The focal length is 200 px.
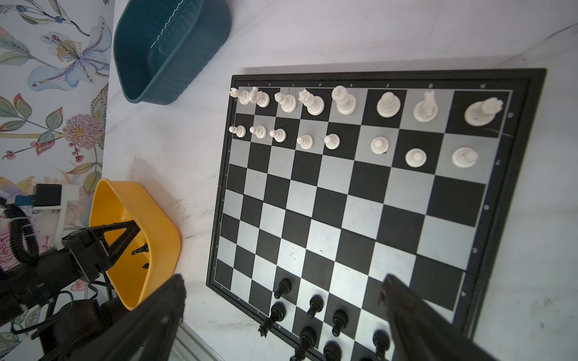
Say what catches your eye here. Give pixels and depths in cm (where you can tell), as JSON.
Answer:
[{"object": "board", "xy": [375, 203], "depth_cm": 20.8}, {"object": "empty teal tray", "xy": [169, 50]}]

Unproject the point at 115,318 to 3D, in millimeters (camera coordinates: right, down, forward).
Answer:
(-341, 283, 413)

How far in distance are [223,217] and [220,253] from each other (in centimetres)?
5.4

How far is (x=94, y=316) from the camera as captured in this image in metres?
0.387

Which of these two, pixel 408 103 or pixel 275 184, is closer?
pixel 408 103

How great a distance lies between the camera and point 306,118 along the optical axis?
0.244 meters

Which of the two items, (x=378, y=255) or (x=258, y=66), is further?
(x=258, y=66)

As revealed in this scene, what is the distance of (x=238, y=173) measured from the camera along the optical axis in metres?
0.298

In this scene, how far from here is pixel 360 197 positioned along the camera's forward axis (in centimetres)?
21.4

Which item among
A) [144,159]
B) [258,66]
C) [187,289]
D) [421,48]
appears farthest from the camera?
[144,159]

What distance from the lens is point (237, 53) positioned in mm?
324

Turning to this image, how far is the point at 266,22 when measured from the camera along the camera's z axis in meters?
0.296

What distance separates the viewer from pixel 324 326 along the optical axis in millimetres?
236

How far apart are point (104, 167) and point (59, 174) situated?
0.360 ft

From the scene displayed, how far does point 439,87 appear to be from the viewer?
0.595ft

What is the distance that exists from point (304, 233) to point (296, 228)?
0.011m

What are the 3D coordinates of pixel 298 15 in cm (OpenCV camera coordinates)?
(2.2, -19.5, 27.1)

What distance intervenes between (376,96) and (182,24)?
396mm
